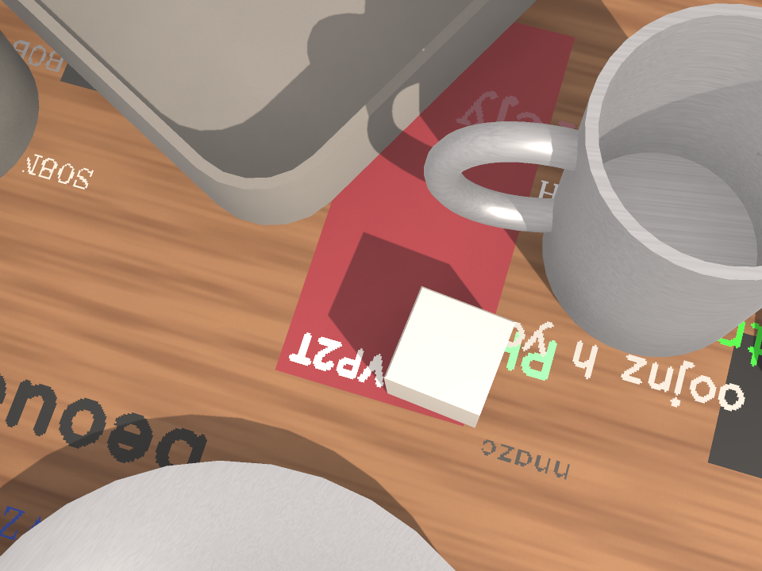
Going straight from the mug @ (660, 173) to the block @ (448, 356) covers 3.7 inches.
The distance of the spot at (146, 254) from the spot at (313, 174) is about 2.5 inches.
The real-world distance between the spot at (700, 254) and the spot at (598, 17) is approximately 3.4 inches.
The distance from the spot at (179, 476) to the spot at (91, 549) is 1.2 inches.
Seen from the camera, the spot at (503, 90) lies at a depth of 12.9 inches.
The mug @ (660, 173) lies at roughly 12.3 inches from the camera.
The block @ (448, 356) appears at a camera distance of 10.9 inches.
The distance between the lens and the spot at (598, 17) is 13.1 inches.
